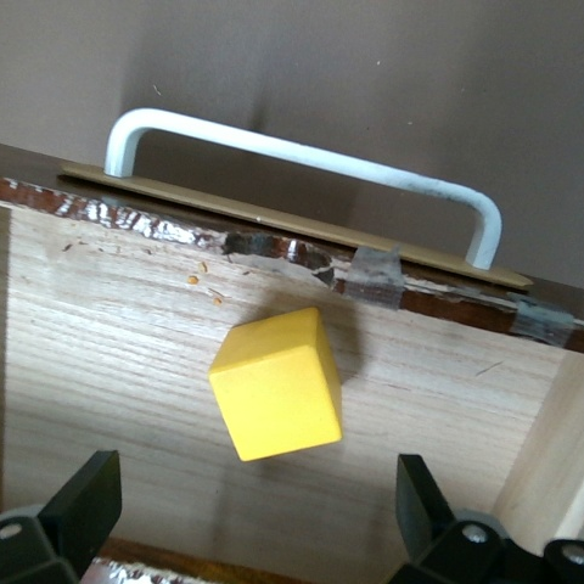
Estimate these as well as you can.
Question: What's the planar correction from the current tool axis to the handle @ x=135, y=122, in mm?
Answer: Left 53 mm, up 126 mm.

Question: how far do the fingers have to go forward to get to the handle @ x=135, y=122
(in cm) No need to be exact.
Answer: 4 cm.

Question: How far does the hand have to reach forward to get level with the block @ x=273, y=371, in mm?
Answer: 40 mm.

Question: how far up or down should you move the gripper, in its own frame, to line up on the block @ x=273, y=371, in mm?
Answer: Up 22 mm.

